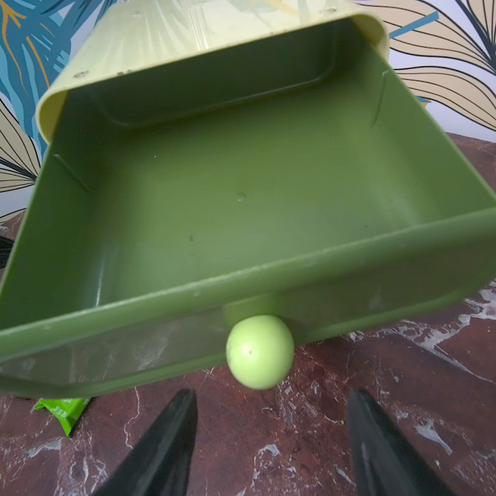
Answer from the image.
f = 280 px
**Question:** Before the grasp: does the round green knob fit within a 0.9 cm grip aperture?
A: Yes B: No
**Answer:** B

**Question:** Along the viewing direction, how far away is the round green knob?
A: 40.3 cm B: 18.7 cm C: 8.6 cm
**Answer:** C

